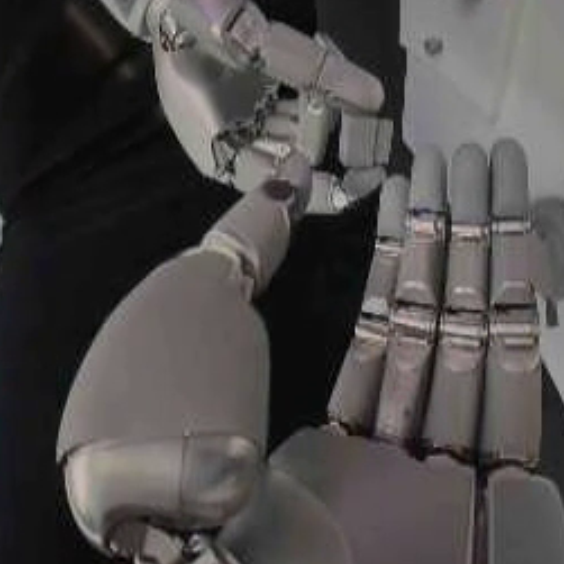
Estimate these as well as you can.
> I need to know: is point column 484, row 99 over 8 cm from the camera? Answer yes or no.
yes
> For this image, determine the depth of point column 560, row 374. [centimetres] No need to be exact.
about 19 cm
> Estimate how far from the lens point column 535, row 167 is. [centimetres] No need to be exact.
about 17 cm
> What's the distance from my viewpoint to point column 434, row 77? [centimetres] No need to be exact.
about 26 cm
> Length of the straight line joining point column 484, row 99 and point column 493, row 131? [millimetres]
about 24 mm
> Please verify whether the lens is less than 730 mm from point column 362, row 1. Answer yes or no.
yes
